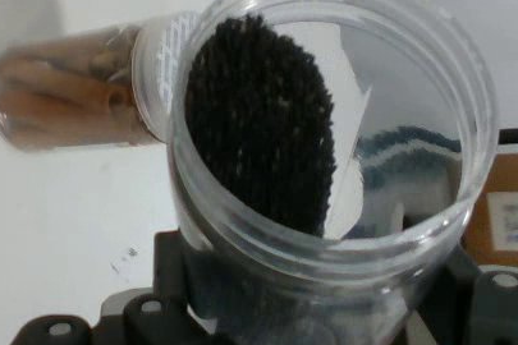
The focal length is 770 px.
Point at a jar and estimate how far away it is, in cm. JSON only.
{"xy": [91, 88], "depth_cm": 37.6}
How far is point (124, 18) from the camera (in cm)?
51.4
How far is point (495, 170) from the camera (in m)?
1.28
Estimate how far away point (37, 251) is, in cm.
44.3
